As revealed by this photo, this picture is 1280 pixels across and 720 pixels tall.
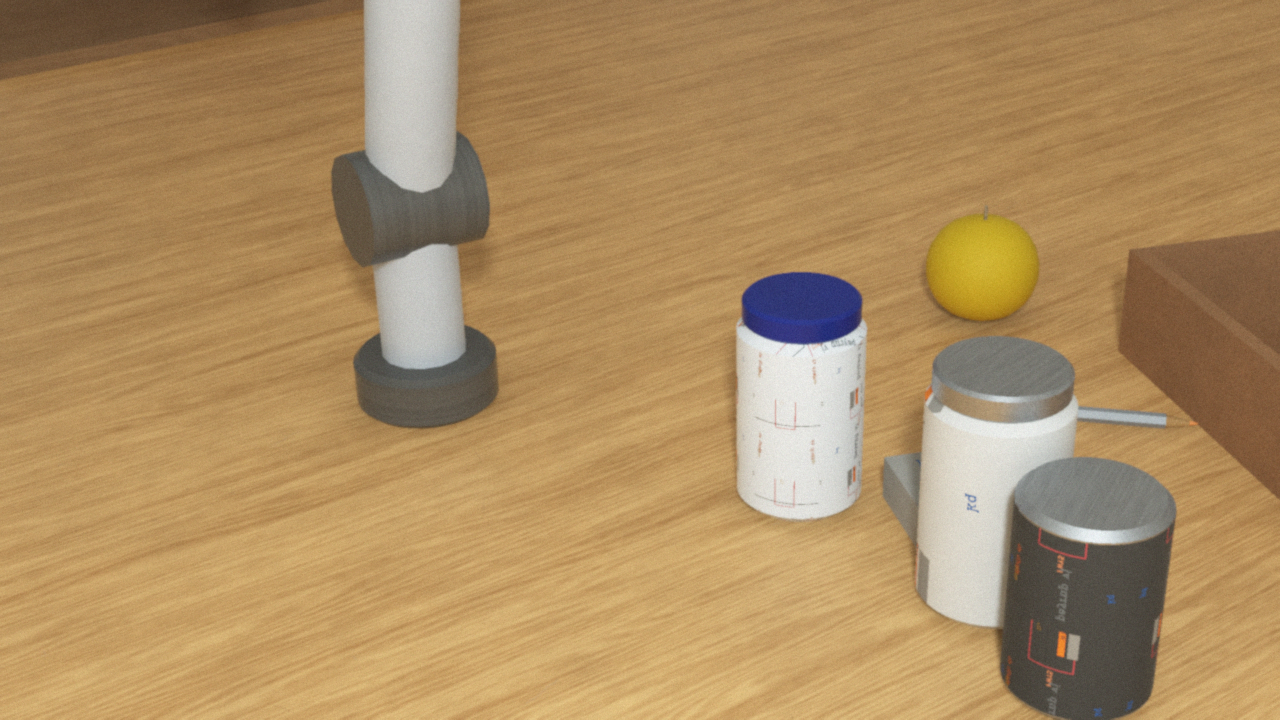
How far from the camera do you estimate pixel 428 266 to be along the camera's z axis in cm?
108.1

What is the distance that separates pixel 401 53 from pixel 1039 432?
416 mm

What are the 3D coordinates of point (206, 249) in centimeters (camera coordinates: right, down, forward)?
(-34.4, -8.8, 138.1)

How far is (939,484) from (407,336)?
380 millimetres

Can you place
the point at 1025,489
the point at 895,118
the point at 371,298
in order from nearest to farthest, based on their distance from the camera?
the point at 1025,489 → the point at 371,298 → the point at 895,118

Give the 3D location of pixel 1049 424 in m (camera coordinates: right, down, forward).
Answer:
(0.201, 0.032, 0.852)

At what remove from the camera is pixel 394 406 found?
3.624 feet

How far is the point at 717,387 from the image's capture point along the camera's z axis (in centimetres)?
115.2

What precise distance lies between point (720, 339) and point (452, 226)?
23.4 cm

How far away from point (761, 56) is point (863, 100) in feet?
0.560

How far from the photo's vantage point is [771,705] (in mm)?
856

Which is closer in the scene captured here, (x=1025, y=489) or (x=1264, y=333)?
(x=1025, y=489)

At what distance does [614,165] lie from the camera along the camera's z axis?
1.522m

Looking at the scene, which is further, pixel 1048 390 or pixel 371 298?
pixel 371 298

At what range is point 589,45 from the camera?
1838mm

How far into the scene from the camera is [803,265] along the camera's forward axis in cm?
132.2

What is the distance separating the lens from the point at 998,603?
892mm
